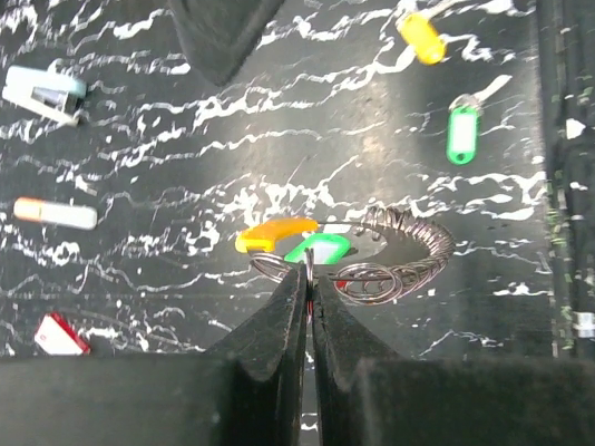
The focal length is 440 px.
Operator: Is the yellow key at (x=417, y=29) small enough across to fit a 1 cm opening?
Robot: No.
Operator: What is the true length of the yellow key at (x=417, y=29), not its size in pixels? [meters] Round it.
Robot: 0.05 m.
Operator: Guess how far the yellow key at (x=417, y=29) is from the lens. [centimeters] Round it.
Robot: 38 cm.
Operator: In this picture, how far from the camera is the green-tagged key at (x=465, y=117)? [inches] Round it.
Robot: 15 in.
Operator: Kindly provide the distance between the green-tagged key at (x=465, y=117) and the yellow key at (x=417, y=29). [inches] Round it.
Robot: 4 in.
